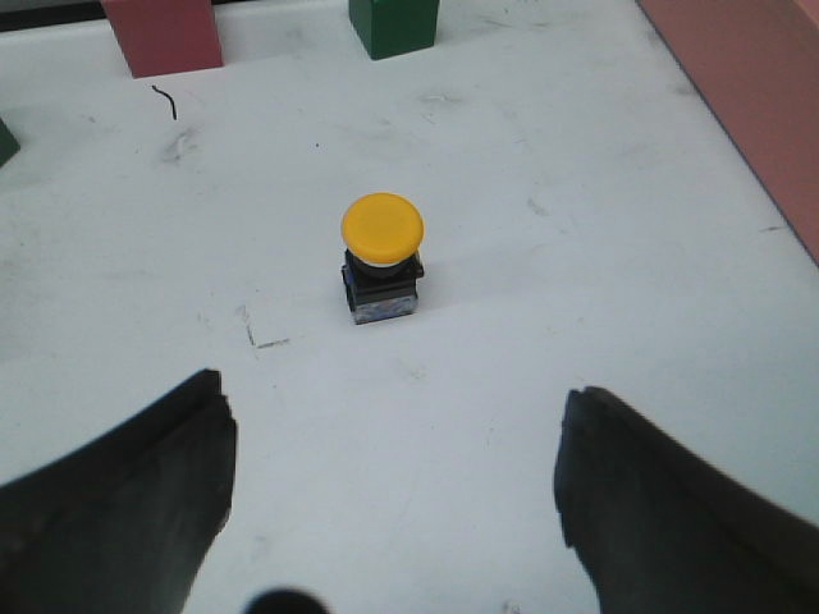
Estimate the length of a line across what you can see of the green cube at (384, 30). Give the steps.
Actual size ≈ 5.7 cm
Endpoints: (355, 30), (435, 30)
Size in the image = 435 - 355 = 80 px
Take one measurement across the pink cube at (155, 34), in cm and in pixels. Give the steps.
Actual size ≈ 6.0 cm
Endpoints: (117, 39), (216, 27)
Size in the image = √((216 - 117)² + (39 - 27)²) = 100 px
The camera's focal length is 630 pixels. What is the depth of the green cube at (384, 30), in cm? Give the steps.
Distance = focal length × actual size / size in the image = 630 × 5.7 / 80 = 44.9 cm
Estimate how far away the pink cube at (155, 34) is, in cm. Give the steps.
Distance = focal length × actual size / size in the image = 630 × 6.0 / 100 = 37.8 cm
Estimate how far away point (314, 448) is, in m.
0.31
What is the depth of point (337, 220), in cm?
37.6
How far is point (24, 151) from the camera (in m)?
0.39
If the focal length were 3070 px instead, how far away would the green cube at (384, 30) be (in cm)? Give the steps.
Distance = focal length × actual size / size in the image = 3070 × 5.7 / 80 = 218.7 cm
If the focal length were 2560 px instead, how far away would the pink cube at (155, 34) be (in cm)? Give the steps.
Distance = focal length × actual size / size in the image = 2560 × 6.0 / 100 = 153.6 cm
